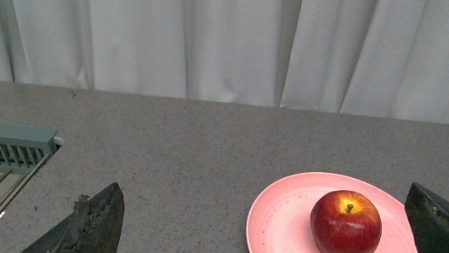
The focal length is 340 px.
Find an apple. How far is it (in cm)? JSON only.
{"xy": [344, 218], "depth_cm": 36.9}
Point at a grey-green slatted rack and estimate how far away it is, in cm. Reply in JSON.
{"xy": [1, 154], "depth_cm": 60.9}
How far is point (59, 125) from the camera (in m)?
0.631
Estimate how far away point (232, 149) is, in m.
0.591
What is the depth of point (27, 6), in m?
0.658
